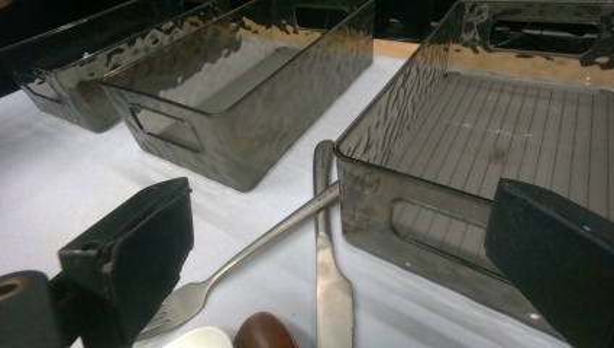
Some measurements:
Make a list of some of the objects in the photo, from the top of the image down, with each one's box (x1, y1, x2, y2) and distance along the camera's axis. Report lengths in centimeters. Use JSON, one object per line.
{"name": "clear gray plastic bin", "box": [104, 0, 374, 191], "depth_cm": 37.0}
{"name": "clear gray plastic bin", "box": [0, 0, 229, 132], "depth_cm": 30.6}
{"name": "clear gray plastic bin", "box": [336, 1, 614, 336], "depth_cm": 31.0}
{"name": "silver table knife", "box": [313, 141, 353, 348], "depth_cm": 17.9}
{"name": "silver metal fork", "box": [136, 183, 339, 341], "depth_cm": 19.4}

